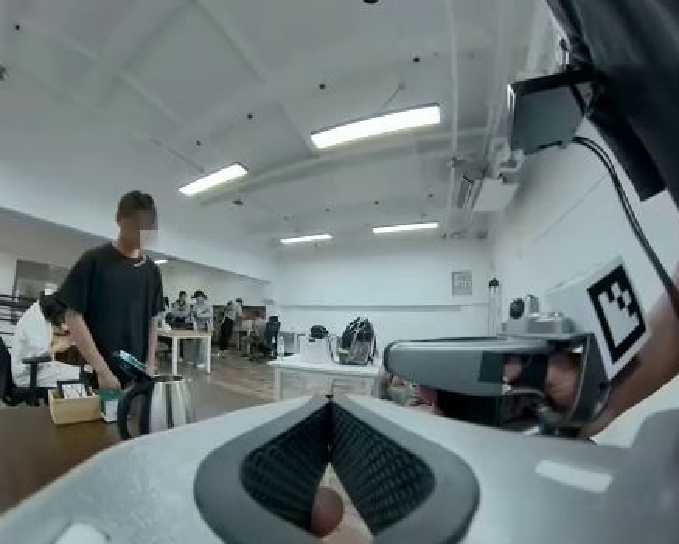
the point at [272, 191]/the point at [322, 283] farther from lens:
point at [322, 283]
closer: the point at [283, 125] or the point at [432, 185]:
point at [283, 125]
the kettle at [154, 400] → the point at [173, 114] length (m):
3.76
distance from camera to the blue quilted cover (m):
not in view
